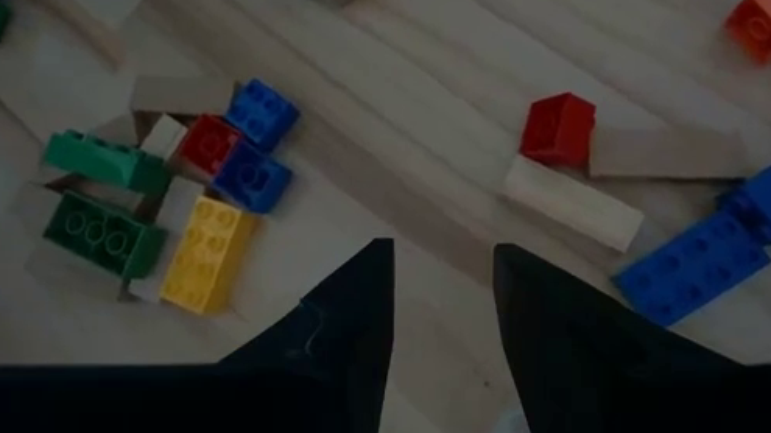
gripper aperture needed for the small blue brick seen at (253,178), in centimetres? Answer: 3.9 cm
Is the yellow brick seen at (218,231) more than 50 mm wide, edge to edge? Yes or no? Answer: No
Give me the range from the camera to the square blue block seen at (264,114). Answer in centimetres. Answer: 30.9 cm
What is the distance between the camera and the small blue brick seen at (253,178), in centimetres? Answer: 30.0 cm
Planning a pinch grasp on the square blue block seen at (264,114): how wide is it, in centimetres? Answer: 3.9 cm
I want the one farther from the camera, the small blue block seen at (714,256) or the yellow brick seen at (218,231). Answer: The yellow brick
